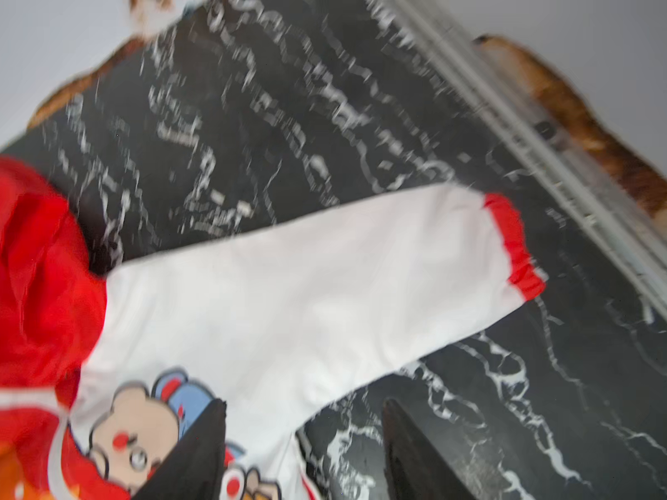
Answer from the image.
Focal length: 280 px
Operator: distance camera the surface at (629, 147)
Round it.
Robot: 11 in
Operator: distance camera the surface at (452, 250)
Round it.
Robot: 10 in
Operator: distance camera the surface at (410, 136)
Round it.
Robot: 11 in
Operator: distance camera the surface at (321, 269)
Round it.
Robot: 10 in
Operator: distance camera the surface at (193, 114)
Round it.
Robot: 13 in
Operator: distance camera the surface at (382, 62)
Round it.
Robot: 12 in
